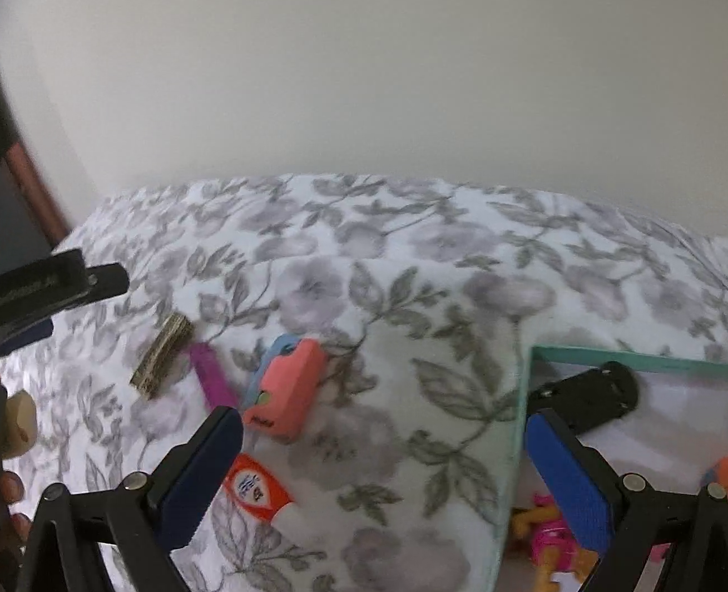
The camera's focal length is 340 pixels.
When the surface at <609, 391> and the surface at <155, 370> are compared by camera distance, the farther is the surface at <155, 370>.
Looking at the surface at <99, 399> and the surface at <312, 18>, the one further back is the surface at <312, 18>.
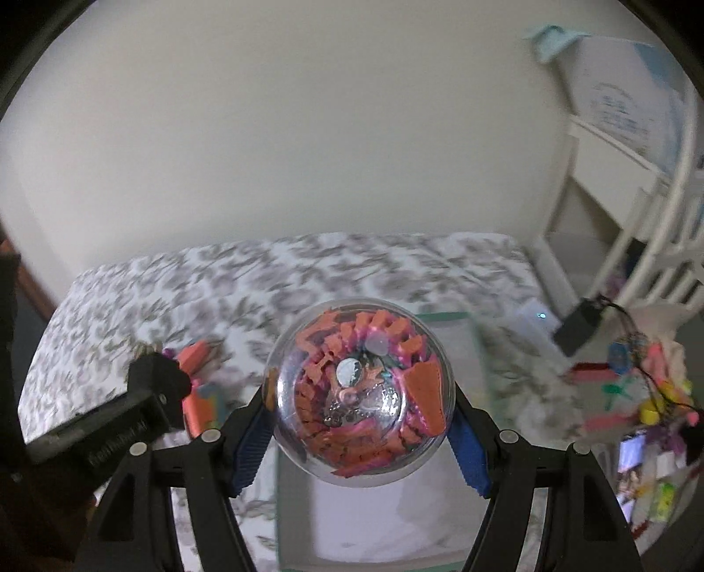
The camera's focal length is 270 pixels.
When the surface at <416, 389> and the surface at <458, 185> are compared by camera distance, the farther is the surface at <458, 185>.
Looking at the surface at <303, 387> and the surface at <462, 298>, the one further back is the surface at <462, 298>.
